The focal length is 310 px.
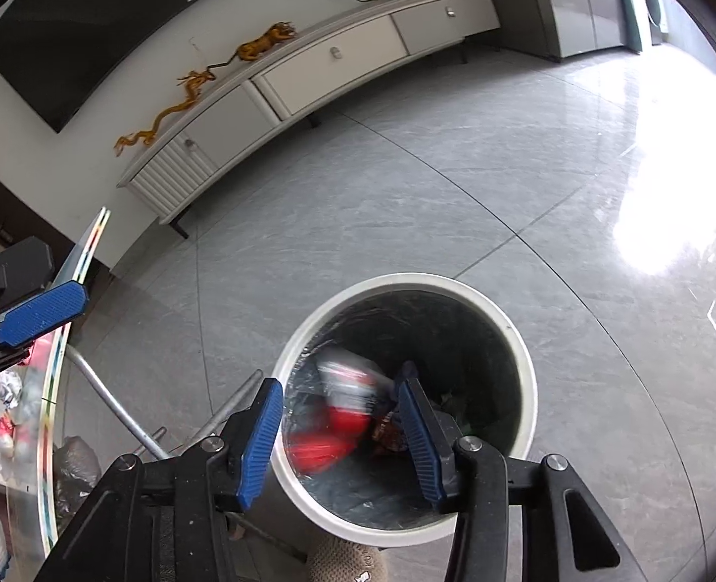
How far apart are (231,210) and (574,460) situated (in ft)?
4.14

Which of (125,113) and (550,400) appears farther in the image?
(125,113)

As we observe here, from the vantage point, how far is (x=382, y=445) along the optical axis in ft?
1.25

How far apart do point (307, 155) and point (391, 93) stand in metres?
0.48

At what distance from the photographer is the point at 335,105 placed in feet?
4.05

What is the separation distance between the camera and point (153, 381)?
791mm

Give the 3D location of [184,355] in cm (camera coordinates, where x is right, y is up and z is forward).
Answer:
(-51.3, -18.5, 78.4)

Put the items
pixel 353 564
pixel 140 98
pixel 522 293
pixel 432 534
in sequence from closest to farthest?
pixel 432 534 < pixel 353 564 < pixel 522 293 < pixel 140 98

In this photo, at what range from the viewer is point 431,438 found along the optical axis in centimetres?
8.0

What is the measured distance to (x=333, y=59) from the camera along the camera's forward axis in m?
0.90

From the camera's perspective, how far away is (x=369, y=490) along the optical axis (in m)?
0.28

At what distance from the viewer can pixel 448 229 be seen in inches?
25.27

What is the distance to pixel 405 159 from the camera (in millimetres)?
827

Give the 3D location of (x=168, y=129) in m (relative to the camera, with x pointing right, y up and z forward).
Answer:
(-0.669, 0.602, 0.833)

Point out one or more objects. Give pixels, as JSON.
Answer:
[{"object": "dark wall screen", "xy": [64, 39]}]

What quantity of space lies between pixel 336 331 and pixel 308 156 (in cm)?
92.9

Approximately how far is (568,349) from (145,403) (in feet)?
3.70

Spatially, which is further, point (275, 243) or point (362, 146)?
point (362, 146)
